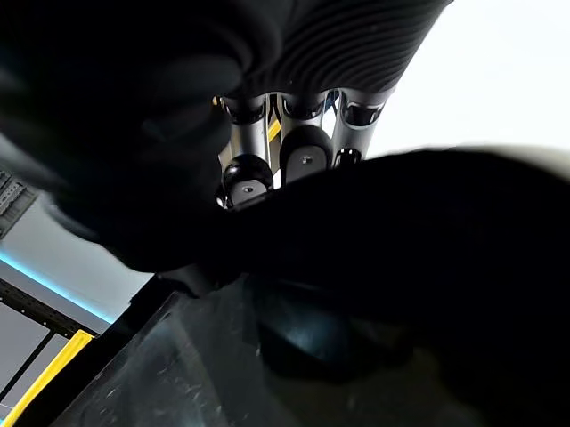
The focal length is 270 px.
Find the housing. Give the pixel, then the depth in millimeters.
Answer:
[411, 231], 83 millimeters

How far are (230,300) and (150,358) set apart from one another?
27 mm

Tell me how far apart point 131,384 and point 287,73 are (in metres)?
0.09

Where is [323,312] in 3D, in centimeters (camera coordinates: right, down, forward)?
(1.2, 2.2, 6.8)

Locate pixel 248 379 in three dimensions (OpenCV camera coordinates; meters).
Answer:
(-0.006, 0.035, 0.061)

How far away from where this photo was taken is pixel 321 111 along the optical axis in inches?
3.44

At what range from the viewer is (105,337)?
0.08 metres

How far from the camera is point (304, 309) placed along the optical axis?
0.07m

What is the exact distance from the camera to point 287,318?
0.07 m

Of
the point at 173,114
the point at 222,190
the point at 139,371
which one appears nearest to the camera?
the point at 173,114

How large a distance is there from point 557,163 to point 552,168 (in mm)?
66

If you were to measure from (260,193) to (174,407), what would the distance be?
68 millimetres

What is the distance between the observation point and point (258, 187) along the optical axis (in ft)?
0.32

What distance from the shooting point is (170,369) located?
0.07 m

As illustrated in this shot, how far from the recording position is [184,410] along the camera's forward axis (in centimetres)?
6.0

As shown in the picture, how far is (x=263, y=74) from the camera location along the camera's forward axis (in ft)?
0.21

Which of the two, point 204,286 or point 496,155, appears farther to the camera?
point 496,155

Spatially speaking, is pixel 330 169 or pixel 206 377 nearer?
pixel 206 377
